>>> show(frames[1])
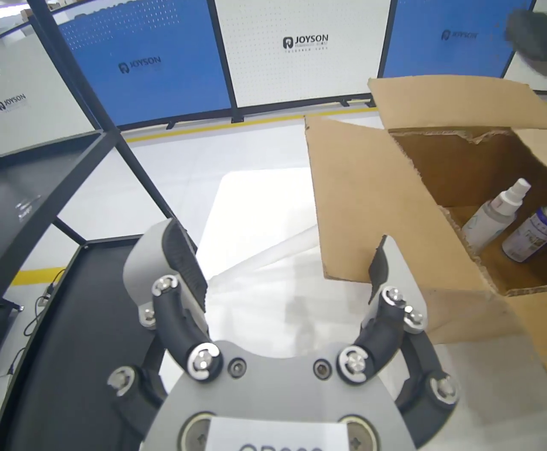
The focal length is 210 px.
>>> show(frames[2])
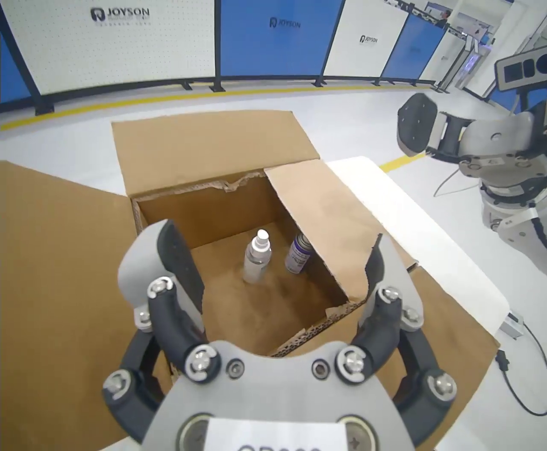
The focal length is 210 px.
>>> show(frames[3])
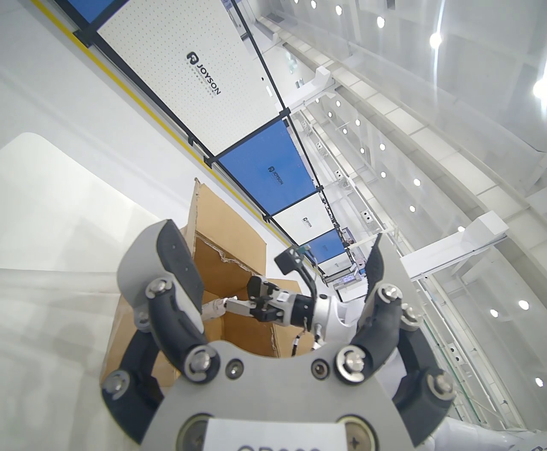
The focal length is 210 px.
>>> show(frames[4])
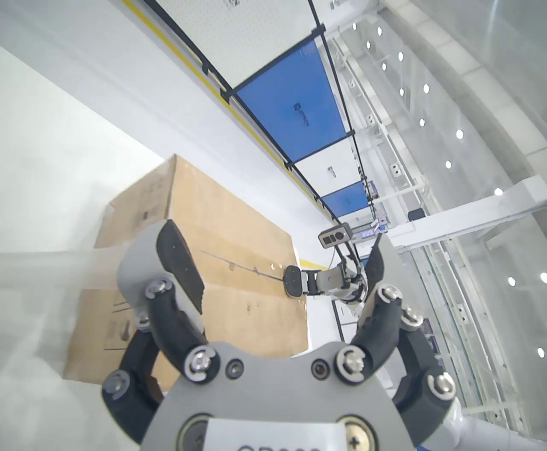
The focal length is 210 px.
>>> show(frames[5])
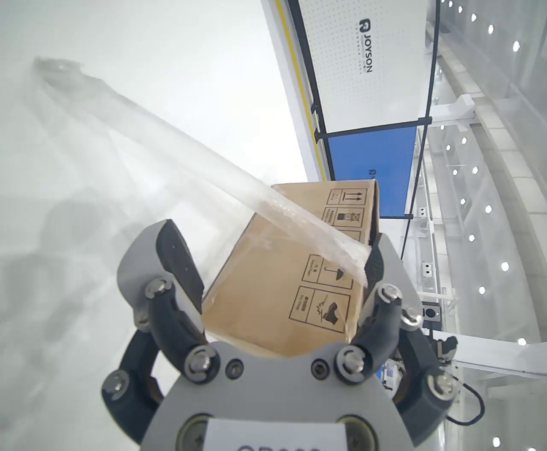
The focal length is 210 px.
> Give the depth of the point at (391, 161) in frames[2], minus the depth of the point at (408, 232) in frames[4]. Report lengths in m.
-3.17
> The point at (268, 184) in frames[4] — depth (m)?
2.45
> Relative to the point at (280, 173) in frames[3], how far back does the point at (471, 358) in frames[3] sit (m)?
1.99
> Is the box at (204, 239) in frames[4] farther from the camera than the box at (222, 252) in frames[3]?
No
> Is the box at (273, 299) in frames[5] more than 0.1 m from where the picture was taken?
Yes
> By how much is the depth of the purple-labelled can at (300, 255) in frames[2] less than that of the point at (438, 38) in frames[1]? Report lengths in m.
1.32
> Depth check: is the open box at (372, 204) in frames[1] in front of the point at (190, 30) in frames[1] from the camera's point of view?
Yes
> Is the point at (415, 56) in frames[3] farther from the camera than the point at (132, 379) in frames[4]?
Yes
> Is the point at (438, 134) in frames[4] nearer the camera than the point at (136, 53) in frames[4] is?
No
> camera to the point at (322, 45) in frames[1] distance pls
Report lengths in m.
1.72
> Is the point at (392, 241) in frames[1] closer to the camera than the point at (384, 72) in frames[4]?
Yes
